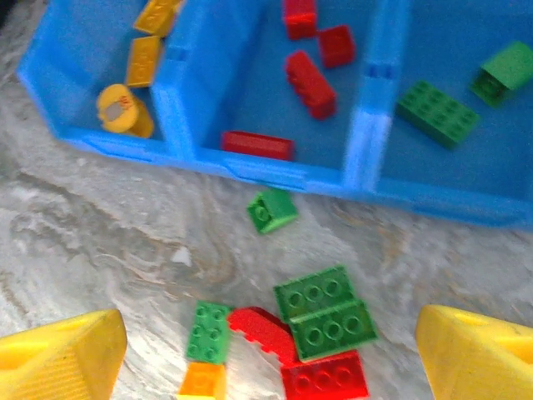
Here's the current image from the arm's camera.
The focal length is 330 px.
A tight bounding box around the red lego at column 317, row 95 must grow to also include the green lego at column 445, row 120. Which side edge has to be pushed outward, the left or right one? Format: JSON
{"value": "right"}
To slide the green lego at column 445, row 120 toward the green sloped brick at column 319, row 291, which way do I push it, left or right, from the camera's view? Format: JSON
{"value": "left"}
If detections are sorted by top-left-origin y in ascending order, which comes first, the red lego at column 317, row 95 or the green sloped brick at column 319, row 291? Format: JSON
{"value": "the red lego"}
